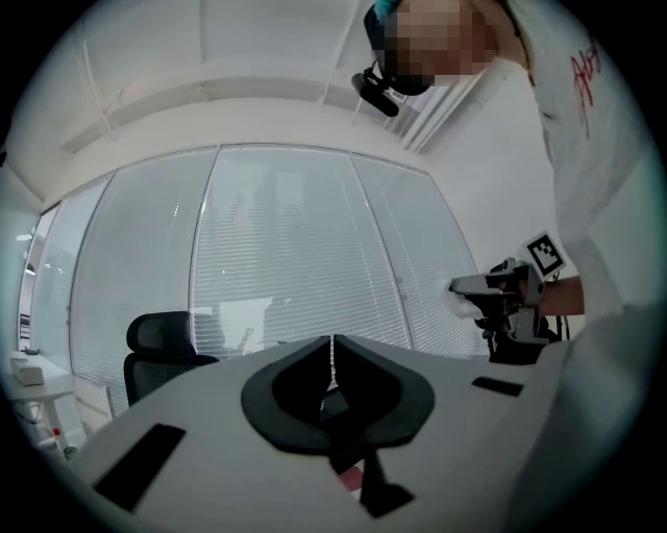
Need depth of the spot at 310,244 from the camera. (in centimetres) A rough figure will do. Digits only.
85

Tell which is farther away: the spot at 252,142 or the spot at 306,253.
spot at 252,142

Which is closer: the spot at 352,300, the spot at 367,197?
spot at 352,300

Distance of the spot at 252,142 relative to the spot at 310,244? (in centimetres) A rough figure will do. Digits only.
103

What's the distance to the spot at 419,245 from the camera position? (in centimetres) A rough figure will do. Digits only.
113

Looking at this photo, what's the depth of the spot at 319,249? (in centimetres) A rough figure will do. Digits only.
86

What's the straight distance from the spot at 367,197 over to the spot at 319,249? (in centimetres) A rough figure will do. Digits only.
61

